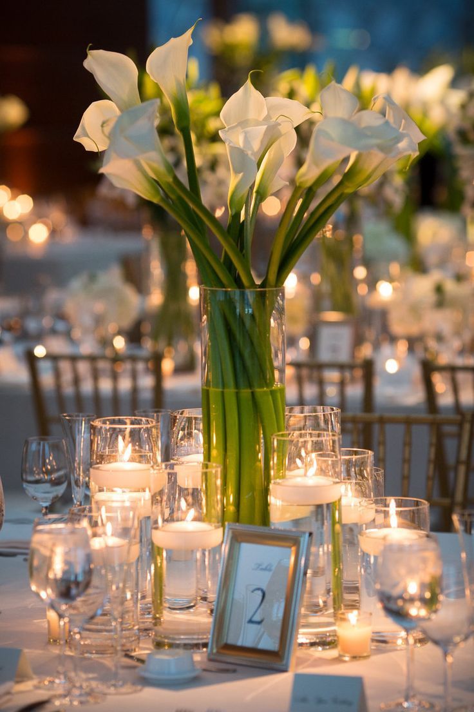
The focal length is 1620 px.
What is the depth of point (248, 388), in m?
1.873
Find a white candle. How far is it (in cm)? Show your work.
Pixel: (306, 490)
Edge pixels: (272, 489), (340, 490)
Size in pixels = sqrt((340 - 272)^2 + (490 - 489)^2) = 68 px
Physical size ≈ 7.6 cm
Depth = focal length * physical size / size in pixels = 1620 * 7.6 / 68 = 181.1 cm
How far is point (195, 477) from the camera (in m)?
1.797
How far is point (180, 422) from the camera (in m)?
1.988
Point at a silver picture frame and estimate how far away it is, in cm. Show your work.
Pixel: (259, 596)
Edge pixels: (247, 664), (270, 529)
Size in pixels = sqrt((270 - 247)^2 + (664 - 529)^2) = 137 px
Physical size ≈ 14.9 cm
Depth = focal length * physical size / size in pixels = 1620 * 14.9 / 137 = 176.2 cm
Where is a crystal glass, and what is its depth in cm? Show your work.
Pixel: (315, 515)
Edge pixels: (302, 432), (325, 645)
Size in pixels = sqrt((325 - 302)^2 + (645 - 432)^2) = 214 px
Physical size ≈ 24.1 cm
Depth = focal length * physical size / size in pixels = 1620 * 24.1 / 214 = 182.4 cm
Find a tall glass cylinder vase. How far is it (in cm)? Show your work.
Pixel: (241, 391)
Edge pixels: (241, 291), (244, 522)
Size in pixels = sqrt((244 - 241)^2 + (522 - 291)^2) = 231 px
Physical size ≈ 26.7 cm
Depth = focal length * physical size / size in pixels = 1620 * 26.7 / 231 = 187.2 cm
